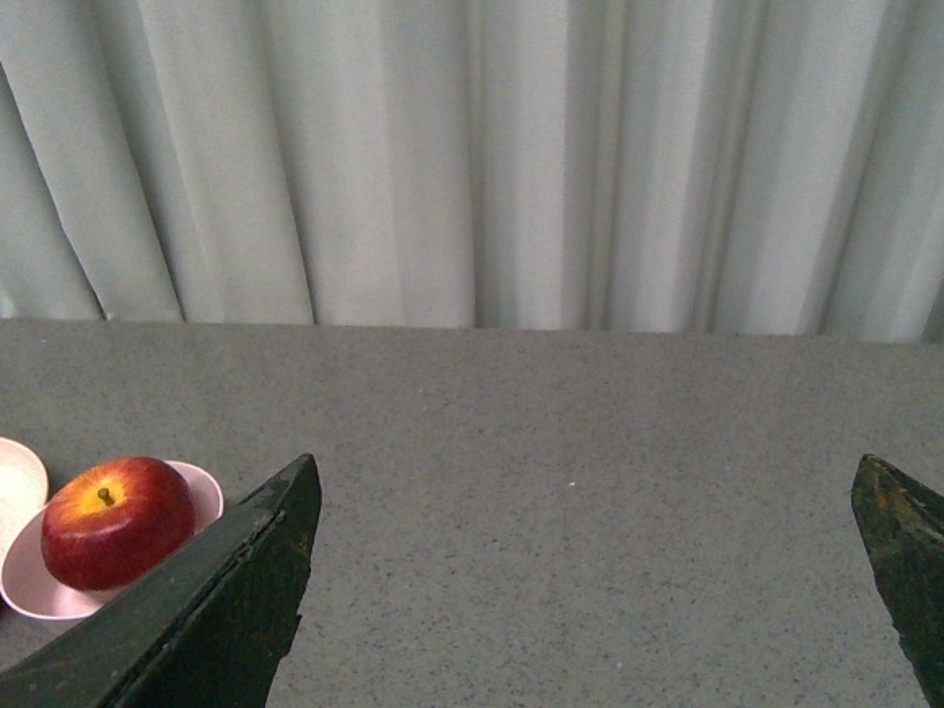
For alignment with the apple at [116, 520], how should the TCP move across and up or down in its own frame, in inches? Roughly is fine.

You'd move 10 inches to the left and 8 inches down.

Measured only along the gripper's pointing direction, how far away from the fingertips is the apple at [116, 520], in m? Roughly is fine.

It's 0.19 metres.

